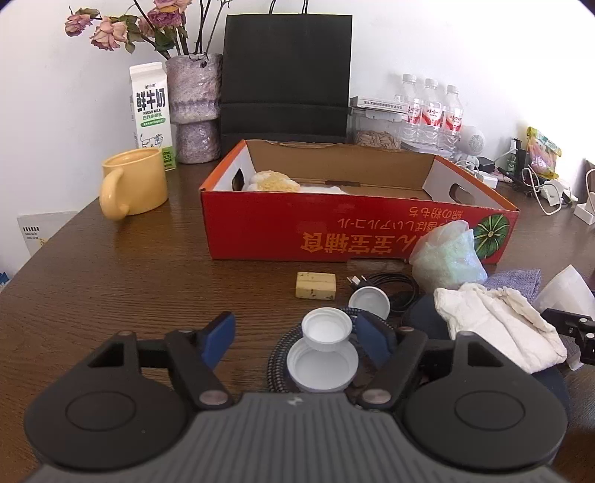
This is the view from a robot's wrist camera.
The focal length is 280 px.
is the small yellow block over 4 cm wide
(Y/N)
N
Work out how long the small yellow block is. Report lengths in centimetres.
3.1 cm
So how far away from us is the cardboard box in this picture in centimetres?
23.5 cm
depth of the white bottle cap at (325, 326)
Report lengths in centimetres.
16.0 cm
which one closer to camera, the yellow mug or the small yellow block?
the small yellow block
